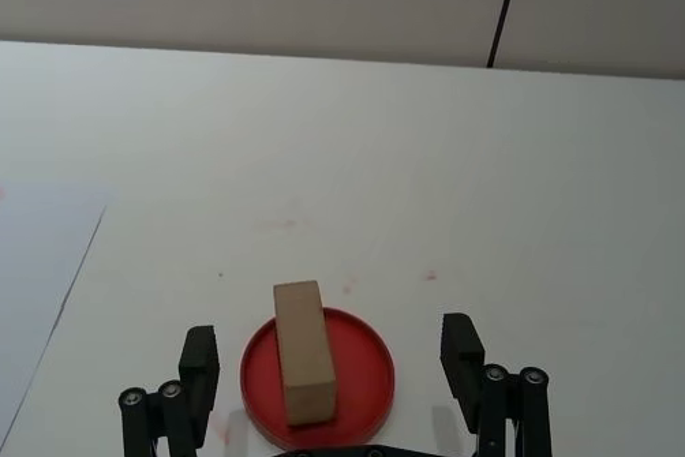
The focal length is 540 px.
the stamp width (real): 19mm
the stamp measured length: 59mm
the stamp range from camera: 207mm
